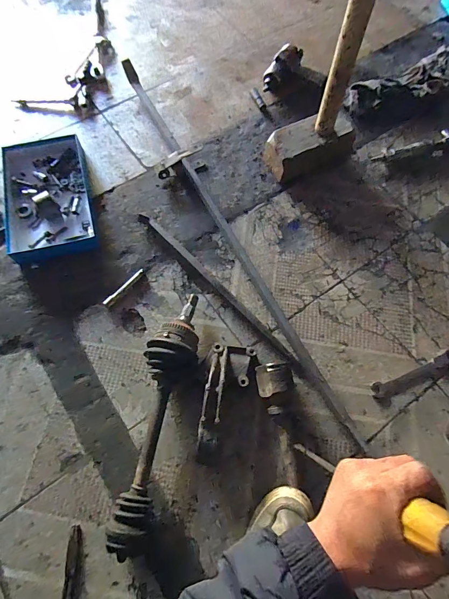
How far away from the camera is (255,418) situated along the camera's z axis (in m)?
0.681

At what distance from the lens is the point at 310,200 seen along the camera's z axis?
3.010ft

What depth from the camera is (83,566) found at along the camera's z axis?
1.952 ft

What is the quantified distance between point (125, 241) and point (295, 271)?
44.5 centimetres

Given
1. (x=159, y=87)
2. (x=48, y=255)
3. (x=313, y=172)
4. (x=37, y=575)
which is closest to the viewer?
(x=37, y=575)

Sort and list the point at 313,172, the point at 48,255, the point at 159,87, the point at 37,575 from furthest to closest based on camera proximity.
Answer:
the point at 159,87 > the point at 313,172 > the point at 48,255 > the point at 37,575

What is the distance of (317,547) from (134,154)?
997 mm

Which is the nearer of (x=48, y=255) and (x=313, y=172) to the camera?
(x=48, y=255)

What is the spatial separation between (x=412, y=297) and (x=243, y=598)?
74.9 cm

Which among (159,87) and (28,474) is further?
(159,87)

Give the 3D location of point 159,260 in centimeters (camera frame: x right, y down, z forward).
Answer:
(-16.4, -9.9, 84.0)

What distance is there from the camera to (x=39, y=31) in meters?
1.164

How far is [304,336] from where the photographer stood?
757 mm

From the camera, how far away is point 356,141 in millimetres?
1030

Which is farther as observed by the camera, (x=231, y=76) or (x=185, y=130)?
(x=231, y=76)

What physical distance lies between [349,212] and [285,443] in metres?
0.632

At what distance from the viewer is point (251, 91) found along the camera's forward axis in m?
1.075

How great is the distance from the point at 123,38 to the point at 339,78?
0.855 m

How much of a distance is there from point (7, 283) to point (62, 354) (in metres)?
0.230

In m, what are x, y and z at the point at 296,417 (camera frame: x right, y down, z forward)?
(0.148, 0.241, 0.680)

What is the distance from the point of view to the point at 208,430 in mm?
677

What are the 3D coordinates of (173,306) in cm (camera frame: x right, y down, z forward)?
(-12.4, 1.7, 79.9)

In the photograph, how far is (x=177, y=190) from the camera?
3.052 ft
